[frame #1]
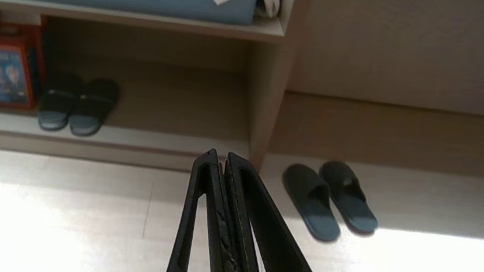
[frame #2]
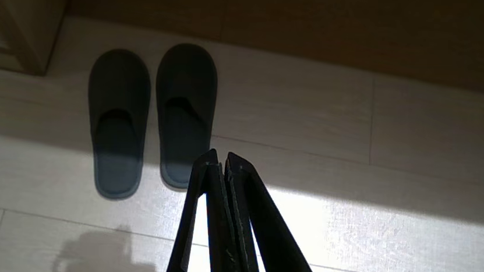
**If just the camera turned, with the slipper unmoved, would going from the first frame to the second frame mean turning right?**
yes

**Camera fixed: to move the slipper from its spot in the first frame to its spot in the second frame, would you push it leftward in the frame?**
yes

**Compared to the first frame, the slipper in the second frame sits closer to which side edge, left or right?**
left

